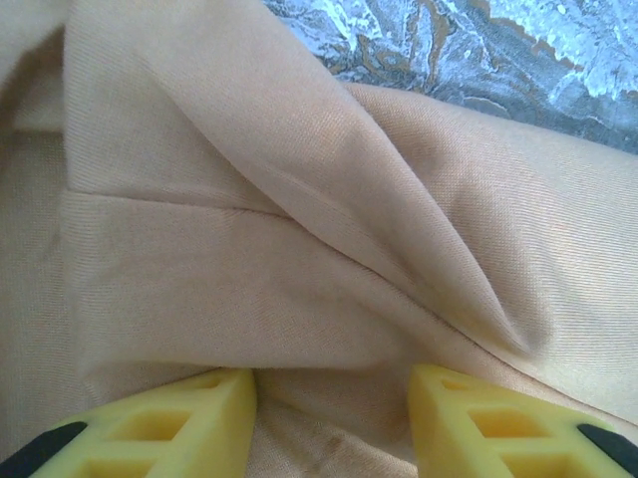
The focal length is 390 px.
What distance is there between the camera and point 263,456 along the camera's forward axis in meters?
0.09

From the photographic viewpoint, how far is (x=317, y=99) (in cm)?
6.8

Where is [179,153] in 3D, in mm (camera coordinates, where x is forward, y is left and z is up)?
(73, 27, 16)

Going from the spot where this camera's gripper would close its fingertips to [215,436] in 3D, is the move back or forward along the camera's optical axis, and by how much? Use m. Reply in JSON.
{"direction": "back", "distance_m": 0.026}

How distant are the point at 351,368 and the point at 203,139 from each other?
0.184 ft

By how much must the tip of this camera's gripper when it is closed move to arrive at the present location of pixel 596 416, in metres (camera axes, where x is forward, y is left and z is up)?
(0.001, -0.065, -0.008)

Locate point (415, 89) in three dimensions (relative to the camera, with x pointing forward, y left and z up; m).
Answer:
(0.098, -0.023, 0.038)

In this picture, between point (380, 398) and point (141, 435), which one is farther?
point (380, 398)

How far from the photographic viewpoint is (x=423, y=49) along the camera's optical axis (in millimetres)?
97

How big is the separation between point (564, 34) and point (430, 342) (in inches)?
3.73

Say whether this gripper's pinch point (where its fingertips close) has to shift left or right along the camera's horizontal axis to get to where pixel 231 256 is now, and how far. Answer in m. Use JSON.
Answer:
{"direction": "left", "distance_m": 0.020}

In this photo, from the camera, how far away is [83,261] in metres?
0.07

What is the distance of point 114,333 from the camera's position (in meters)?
0.07

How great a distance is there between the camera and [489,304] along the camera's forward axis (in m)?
0.08

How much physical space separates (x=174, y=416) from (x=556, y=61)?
5.10 inches

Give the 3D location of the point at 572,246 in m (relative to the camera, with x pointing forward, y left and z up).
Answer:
(0.082, -0.053, -0.001)

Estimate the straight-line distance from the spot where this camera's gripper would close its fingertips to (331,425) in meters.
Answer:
0.01

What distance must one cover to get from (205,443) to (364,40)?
0.09 meters

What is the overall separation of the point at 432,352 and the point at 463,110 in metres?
0.05

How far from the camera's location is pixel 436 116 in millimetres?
81

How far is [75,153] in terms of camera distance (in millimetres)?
70

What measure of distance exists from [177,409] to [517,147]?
87mm

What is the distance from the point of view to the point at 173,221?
75 millimetres

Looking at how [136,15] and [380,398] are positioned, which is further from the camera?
[380,398]
